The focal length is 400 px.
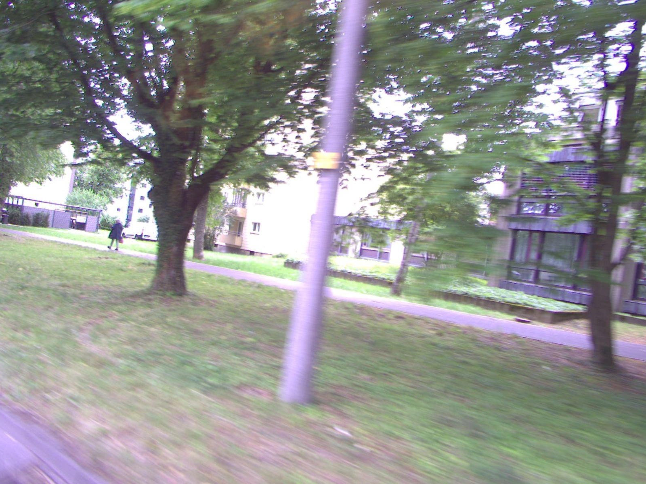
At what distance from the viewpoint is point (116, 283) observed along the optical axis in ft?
33.5

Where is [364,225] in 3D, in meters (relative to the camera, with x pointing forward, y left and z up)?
(10.60, -1.09, 0.41)

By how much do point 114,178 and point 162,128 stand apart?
248ft

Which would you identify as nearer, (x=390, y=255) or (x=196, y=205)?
(x=196, y=205)

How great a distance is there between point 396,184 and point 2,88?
739 cm

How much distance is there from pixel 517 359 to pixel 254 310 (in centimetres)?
564

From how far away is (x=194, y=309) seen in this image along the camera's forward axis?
7.86m

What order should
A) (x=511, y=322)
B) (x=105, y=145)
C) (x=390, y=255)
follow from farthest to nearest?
(x=390, y=255), (x=511, y=322), (x=105, y=145)

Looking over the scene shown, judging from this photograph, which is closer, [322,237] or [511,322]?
[322,237]

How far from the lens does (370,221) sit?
34.1ft

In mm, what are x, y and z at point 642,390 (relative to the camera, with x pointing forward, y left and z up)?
(6588, -5242, -2351)

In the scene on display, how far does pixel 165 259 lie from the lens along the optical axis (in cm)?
854

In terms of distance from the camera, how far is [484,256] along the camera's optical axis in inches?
116

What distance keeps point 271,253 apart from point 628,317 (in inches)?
1015

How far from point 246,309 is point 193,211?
2424 millimetres

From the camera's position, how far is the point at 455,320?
424 inches

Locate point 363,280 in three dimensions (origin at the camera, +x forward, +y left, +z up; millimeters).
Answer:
(19751, -2008, -1868)

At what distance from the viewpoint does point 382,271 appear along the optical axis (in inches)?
870

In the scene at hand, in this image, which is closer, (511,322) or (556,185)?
(556,185)

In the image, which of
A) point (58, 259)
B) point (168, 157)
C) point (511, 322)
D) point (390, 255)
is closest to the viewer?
point (168, 157)

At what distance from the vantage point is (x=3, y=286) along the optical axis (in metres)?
7.37

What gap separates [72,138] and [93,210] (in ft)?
151

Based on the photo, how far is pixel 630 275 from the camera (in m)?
16.5
